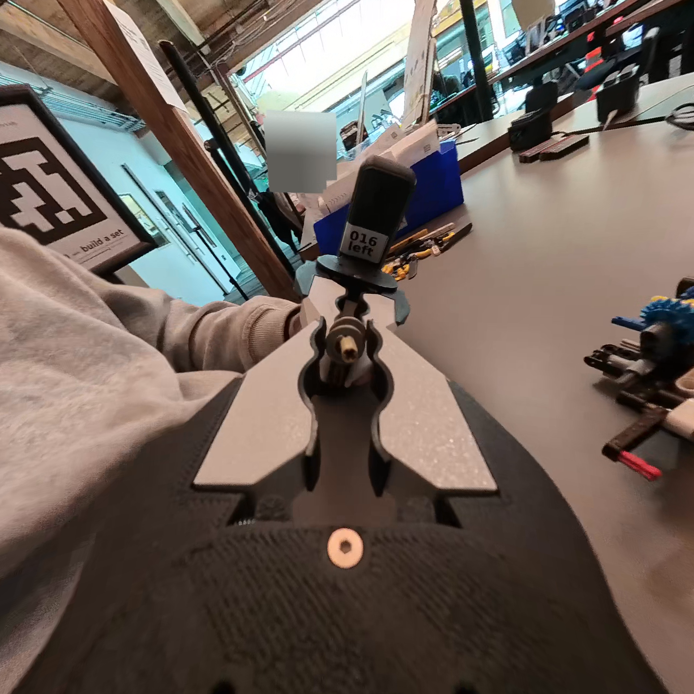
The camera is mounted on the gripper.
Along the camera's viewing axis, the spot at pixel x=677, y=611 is 3.9in out.
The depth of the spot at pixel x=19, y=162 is 19.9in.
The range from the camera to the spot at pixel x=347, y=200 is 21.1in.
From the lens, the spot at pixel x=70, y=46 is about 124.3in away.
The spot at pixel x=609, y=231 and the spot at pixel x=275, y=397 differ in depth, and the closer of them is the spot at pixel x=275, y=397.
